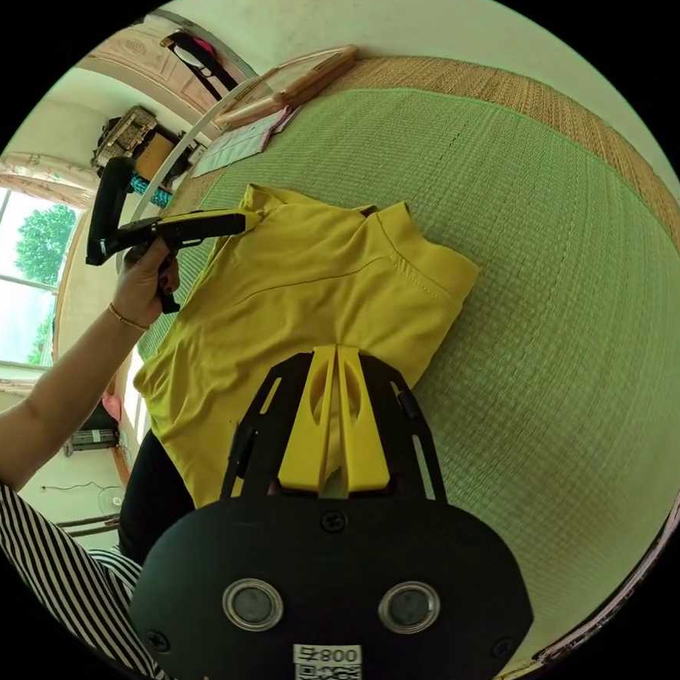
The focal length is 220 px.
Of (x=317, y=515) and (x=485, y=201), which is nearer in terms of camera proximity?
(x=317, y=515)

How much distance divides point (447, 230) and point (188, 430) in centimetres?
47.4

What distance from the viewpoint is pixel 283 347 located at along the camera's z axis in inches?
10.30

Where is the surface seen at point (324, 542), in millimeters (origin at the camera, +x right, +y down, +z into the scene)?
(-3, 47, 38)

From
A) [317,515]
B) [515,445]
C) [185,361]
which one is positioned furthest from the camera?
[185,361]

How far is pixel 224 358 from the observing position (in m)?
0.302

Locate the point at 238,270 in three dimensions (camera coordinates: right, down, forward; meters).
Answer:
(-0.163, -0.114, 0.324)

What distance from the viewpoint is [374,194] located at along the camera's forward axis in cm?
26.9

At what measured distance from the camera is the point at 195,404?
0.301 metres

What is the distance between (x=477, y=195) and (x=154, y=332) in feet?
2.377

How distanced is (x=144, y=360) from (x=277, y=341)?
1.627 feet

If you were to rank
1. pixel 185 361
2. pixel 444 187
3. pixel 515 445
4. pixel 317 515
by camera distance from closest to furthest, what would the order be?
1. pixel 317 515
2. pixel 515 445
3. pixel 444 187
4. pixel 185 361

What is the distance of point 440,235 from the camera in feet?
0.735

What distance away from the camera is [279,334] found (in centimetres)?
26.5

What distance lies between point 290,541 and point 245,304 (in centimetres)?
29.9

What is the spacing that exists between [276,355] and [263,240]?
184 millimetres

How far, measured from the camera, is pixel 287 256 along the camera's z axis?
0.282 m

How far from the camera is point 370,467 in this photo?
0.062 m

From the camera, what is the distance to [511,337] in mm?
183

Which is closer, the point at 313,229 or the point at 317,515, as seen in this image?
the point at 317,515

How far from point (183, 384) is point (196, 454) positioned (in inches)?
4.83

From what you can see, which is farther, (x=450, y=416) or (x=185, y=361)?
(x=185, y=361)

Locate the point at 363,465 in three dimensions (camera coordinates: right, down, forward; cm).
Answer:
(0.8, 4.0, 6.2)
